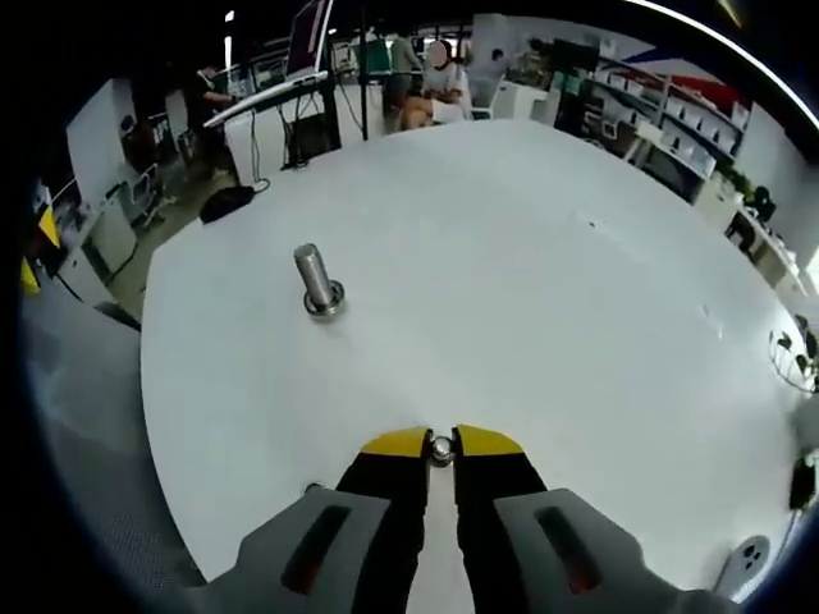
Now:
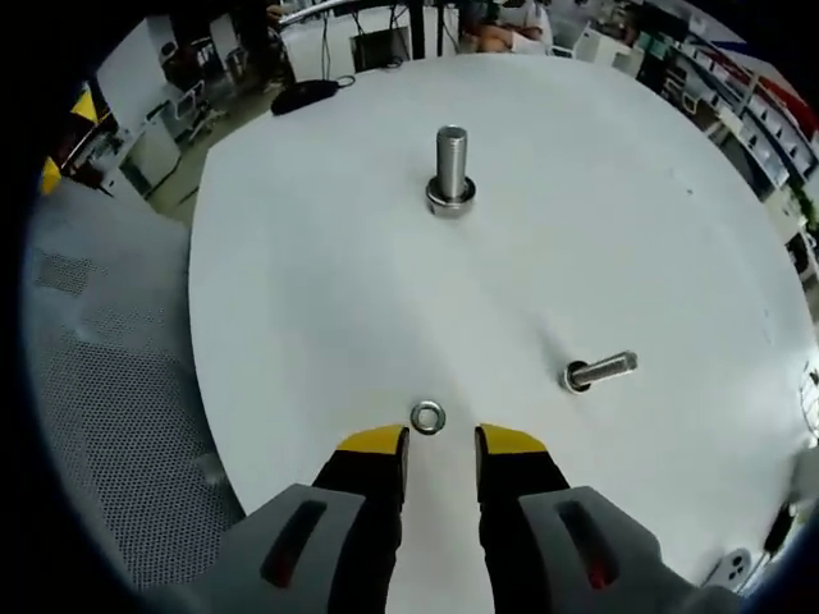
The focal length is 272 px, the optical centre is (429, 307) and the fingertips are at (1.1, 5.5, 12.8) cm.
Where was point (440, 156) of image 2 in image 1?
[303, 272]
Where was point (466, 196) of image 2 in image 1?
[337, 299]
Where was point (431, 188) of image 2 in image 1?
[308, 298]
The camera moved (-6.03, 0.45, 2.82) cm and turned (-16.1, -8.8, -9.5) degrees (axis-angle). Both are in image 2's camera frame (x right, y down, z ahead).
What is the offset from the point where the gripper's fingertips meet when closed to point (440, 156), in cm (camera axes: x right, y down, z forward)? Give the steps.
Same point in image 1: (303, 272)
Lens distortion: too large to triangulate
Estimated depth ≈ 14.7 cm
Right of the camera ≈ 0.7 cm
Down from the camera ≈ -9.2 cm
Offset = (right, down, depth) - fingertips = (0.7, -9.2, 14.7) - (1.1, 5.5, 12.8) = (-0.4, -14.7, 1.9) cm
Between the fingers? no
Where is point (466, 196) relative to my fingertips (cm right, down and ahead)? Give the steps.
Same point in image 1: (337, 299)
Lens distortion: too large to triangulate
Estimated depth ≈ 17.6 cm
Right of the camera ≈ 2.6 cm
Down from the camera ≈ -7.7 cm
Offset = (right, down, depth) - fingertips = (2.6, -7.7, 17.6) - (1.1, 5.5, 12.8) = (1.5, -13.2, 4.8) cm
Between the fingers? no
